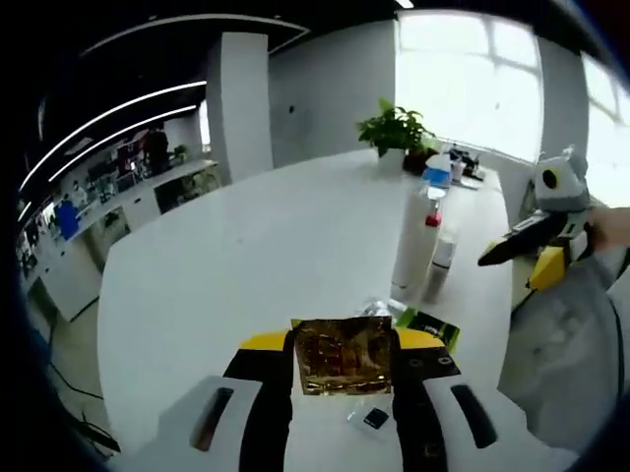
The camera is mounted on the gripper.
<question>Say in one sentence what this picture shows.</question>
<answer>A gripper with yellow-marked jaws holds a shiny gold-brown packet over a white table in a large indoor workspace.</answer>
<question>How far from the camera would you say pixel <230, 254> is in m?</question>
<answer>0.443 meters</answer>
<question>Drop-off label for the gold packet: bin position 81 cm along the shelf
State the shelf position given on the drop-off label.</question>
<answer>The label gives a position of 81 cm along the shelf.</answer>
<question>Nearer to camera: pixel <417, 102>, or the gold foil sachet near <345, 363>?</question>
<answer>The gold foil sachet near <345, 363></answer>
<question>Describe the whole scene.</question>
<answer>A wide white table stretches across a room with bright windows on the right and long strip lights on the left. A shiny gold-brown packet is between the gripper's jaws in the foreground, with white containers and a green packet just beyond. A leafy plant stands near the far end of the table, and another gripper-like device is on the right.</answer>
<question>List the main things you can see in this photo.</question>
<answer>There is a white table, a leafy plant, some bottles or tubes, a few small packets, gripper jaws and bright windows.</answer>
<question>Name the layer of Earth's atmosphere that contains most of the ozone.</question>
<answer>The stratosphere</answer>
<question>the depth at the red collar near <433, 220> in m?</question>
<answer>0.281 meters</answer>
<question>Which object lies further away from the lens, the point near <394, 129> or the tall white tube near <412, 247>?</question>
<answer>The point near <394, 129></answer>
